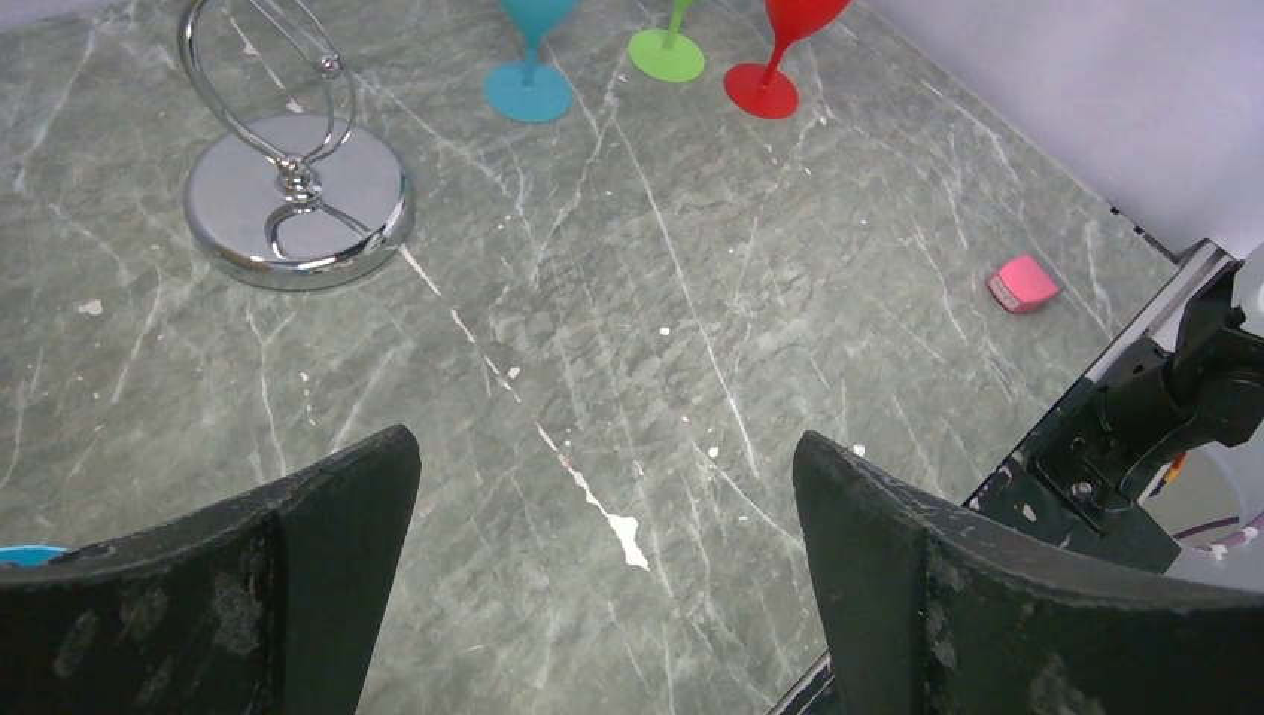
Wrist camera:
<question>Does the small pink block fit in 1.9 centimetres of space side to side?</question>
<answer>no</answer>
